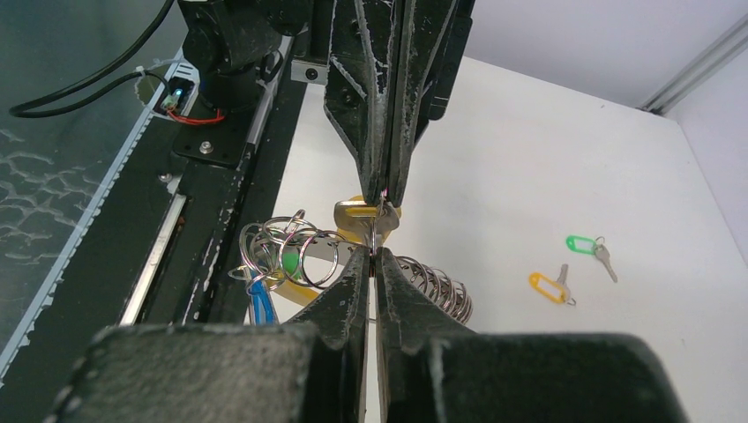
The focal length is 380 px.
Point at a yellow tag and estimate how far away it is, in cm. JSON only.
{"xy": [546, 286], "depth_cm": 45.8}
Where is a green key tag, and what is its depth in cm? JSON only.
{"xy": [580, 244], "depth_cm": 50.8}
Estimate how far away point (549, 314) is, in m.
0.440
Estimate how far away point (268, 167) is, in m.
0.450
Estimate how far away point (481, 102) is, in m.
0.606
